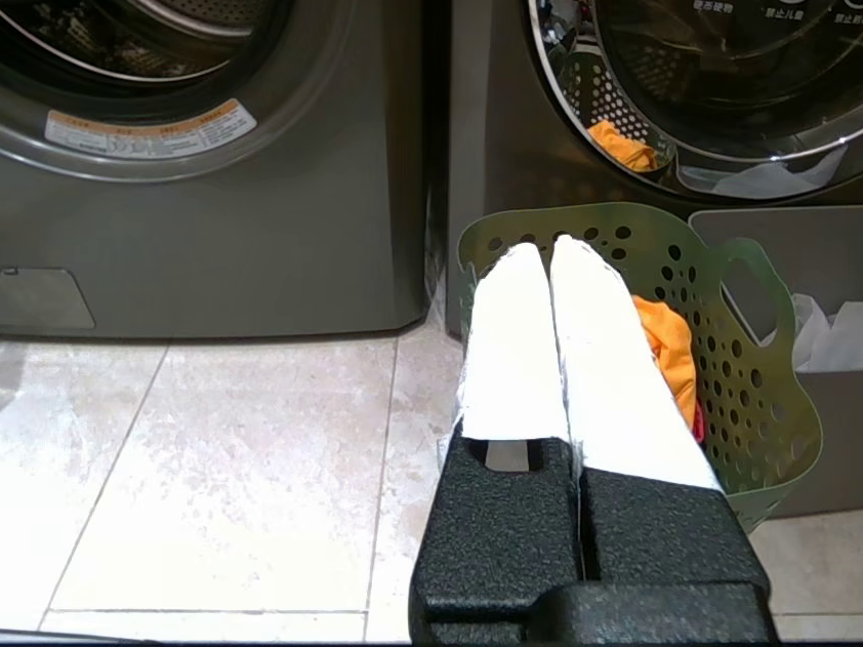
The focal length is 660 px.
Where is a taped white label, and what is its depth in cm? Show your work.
Location: (187, 136)
Edge pixels: (46, 138), (255, 125)
Size in the image = sqrt((255 - 46)^2 + (138 - 125)^2) = 209 px
Physical size ≈ 24.8 cm
Depth = focal length * physical size / size in the image = 660 * 24.8 / 209 = 78.3 cm
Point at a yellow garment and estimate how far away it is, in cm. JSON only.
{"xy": [624, 150], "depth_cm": 78.2}
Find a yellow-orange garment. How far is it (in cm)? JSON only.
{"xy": [665, 324], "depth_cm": 72.0}
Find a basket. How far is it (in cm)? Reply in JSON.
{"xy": [761, 416], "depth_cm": 63.3}
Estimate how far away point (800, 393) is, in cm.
57.6
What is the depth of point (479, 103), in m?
0.760
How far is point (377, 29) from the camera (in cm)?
72.0
